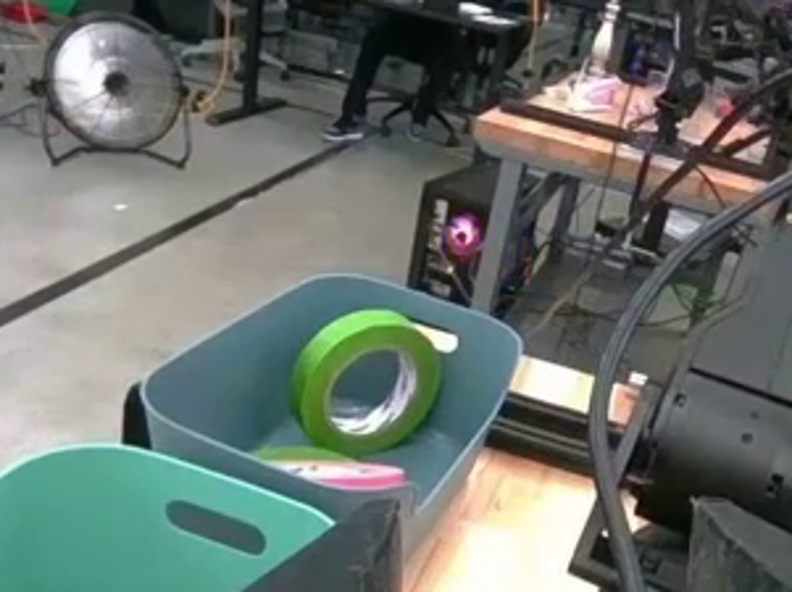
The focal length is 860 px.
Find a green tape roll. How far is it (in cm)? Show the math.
Location: (372, 330)
Endpoints: (309, 438), (417, 330)
Apparent size = √((417 − 309)² + (438 − 330)²) = 153 px
Real size ≈ 11.6 cm
Depth = focal length × real size / apparent size = 860 × 11.6 / 153 = 65.2 cm
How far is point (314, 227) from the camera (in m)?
3.326
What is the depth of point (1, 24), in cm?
469.9
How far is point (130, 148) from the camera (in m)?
3.531
